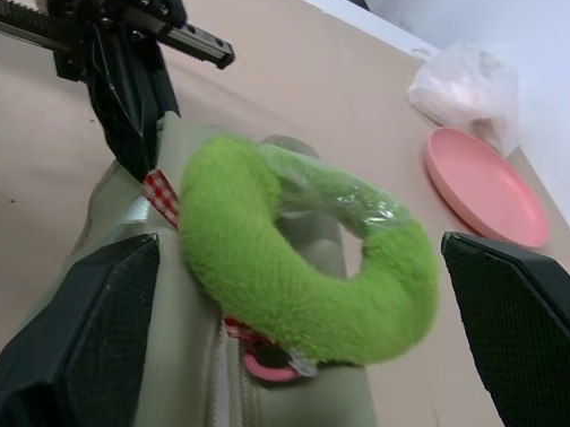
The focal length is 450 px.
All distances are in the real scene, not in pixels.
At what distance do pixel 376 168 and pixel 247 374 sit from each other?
395 millimetres

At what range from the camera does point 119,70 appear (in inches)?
6.51

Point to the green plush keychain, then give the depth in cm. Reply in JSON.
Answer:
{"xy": [299, 269], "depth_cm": 10.6}

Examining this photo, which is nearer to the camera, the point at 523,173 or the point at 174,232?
the point at 174,232

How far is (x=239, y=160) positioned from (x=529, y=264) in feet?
0.226

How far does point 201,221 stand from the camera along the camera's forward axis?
10.6 cm

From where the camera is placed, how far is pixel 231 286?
4.08 inches

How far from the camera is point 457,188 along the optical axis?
0.550 metres

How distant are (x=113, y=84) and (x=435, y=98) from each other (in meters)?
0.567

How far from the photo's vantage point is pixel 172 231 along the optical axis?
4.49 inches

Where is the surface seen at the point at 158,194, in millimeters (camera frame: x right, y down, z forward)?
(-36, -5, 124)

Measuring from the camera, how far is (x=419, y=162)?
1.787ft

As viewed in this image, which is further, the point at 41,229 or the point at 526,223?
the point at 526,223

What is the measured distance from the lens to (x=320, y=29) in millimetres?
654

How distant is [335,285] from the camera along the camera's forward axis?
0.110 metres

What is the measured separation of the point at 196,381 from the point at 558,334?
71 mm

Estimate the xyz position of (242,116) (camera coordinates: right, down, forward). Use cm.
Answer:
(-4.1, -9.3, 42.5)

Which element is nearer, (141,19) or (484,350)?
(484,350)
